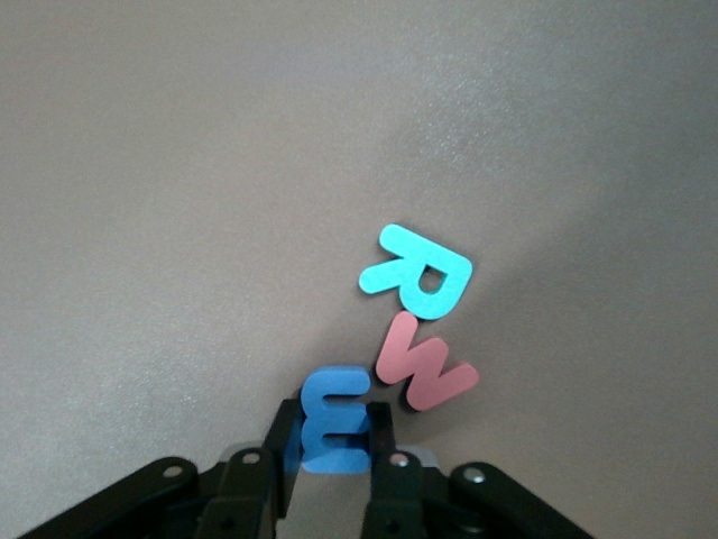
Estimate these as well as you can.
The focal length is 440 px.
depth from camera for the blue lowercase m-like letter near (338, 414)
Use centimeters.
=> Roughly 15.1 cm from the viewpoint.
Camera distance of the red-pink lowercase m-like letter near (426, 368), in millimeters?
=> That's 149 mm.
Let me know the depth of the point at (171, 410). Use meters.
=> It's 0.161 m away.
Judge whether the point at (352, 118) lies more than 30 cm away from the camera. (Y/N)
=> N.
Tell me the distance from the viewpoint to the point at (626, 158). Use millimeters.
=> 153 mm or so.
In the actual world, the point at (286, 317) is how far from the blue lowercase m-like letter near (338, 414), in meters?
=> ~0.039 m
